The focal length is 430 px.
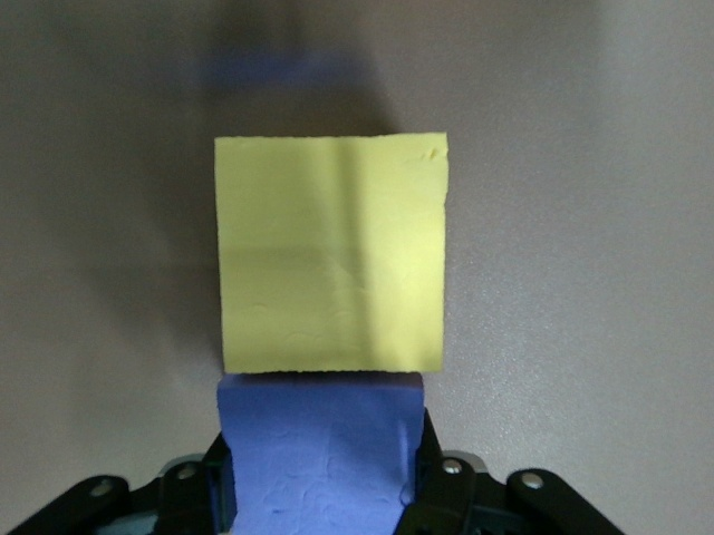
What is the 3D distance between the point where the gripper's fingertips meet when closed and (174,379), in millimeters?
72

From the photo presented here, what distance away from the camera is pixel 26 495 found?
7.66 inches

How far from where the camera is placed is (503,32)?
15.8 centimetres

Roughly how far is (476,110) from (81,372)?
19.6 cm

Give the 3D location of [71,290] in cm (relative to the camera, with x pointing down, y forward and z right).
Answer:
(0.9, 17.9, -12.0)

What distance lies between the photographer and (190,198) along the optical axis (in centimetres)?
17.2

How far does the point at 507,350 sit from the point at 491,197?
63 mm

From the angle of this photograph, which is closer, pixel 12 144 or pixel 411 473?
pixel 411 473

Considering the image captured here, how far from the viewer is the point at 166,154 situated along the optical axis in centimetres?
16.9

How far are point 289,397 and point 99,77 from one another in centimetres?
14.4

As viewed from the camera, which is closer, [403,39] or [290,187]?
[290,187]

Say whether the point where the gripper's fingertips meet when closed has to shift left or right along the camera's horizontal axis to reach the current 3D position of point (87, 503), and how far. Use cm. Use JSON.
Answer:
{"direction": "left", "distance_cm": 5.2}

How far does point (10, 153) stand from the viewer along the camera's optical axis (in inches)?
6.74

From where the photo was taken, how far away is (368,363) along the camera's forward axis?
0.378 ft

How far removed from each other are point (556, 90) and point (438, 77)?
0.145 ft

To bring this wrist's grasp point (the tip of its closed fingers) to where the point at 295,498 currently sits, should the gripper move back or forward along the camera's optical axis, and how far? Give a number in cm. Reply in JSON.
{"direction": "back", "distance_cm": 3.8}

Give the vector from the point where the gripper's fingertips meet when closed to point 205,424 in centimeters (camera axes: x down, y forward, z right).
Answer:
(0.8, 2.3, -5.6)

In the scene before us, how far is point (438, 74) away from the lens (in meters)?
0.161

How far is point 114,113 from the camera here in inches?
6.59

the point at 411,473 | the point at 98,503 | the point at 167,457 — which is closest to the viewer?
the point at 98,503

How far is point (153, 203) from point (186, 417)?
0.303ft

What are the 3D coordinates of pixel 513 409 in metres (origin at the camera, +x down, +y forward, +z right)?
(0.059, 0.181, 0.065)

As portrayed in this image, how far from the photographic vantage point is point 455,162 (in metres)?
0.166

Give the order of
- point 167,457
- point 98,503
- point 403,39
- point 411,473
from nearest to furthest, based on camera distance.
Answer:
point 98,503 → point 411,473 → point 403,39 → point 167,457

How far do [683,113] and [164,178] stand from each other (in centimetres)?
20.0

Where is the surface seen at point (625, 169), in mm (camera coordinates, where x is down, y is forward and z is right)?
(-38, 164, 102)

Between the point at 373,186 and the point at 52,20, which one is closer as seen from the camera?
the point at 373,186
